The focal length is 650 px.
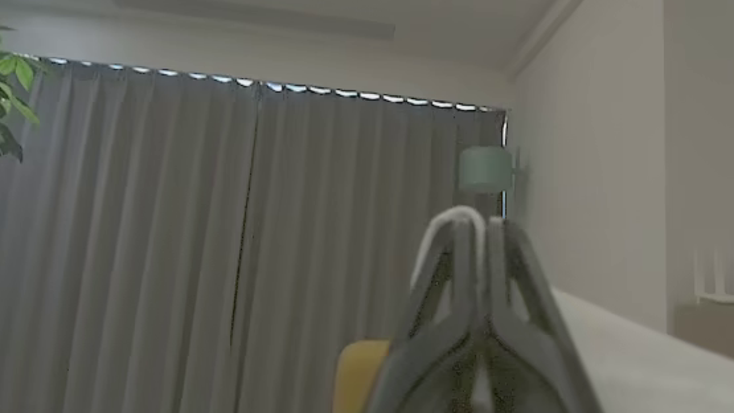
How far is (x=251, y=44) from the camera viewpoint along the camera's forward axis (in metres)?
3.919

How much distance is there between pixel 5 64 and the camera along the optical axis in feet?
10.369

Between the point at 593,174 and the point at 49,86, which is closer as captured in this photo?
the point at 593,174

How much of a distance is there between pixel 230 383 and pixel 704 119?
2.773 meters

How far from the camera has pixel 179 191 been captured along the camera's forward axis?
3796mm

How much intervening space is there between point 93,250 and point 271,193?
970 millimetres

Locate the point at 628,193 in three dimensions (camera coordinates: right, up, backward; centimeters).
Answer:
(92.4, 4.3, -218.2)

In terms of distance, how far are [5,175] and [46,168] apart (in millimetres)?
203

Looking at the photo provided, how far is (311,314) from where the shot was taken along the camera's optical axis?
3.747 m

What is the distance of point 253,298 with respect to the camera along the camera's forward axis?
12.269ft

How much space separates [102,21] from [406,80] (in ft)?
5.749

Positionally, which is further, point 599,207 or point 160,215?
point 160,215

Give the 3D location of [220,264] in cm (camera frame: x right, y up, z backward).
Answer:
(-79.0, -31.4, -374.7)

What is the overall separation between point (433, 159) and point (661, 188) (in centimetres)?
207.1

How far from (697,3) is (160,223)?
2932 mm

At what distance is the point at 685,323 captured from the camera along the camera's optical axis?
69.68 inches

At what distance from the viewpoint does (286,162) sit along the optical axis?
152.01 inches

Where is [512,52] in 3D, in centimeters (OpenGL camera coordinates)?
(85.9, 91.5, -372.7)

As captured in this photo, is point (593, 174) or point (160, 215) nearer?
point (593, 174)

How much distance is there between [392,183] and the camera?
153.16 inches

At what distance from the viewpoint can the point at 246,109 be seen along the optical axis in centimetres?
389.6
